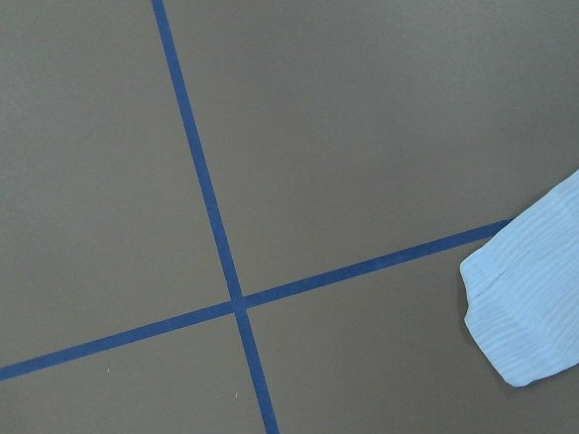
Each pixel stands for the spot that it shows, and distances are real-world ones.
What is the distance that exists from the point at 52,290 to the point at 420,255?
300 millimetres

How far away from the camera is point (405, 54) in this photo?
404mm

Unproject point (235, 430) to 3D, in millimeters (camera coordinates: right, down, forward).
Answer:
(-42, 165, 354)

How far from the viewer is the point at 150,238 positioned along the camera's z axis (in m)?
0.377

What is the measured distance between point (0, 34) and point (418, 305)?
16.91 inches

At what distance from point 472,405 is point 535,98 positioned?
0.856 ft

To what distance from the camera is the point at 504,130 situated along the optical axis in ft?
1.291

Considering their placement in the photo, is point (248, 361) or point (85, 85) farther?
point (85, 85)

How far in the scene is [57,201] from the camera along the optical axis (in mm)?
382

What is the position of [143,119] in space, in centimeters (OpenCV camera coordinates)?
(-12.5, -8.3, 39.4)

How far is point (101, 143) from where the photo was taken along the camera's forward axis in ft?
1.279

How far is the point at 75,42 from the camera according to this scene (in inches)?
15.94

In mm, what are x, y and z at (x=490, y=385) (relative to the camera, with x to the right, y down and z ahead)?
(157, 132, 359)

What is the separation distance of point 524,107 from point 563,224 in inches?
4.10

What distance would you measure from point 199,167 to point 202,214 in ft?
0.131

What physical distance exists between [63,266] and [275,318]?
0.177 m

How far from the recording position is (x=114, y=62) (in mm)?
402

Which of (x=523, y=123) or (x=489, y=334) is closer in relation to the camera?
(x=489, y=334)

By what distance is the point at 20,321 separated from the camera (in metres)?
0.366

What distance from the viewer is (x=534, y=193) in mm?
385
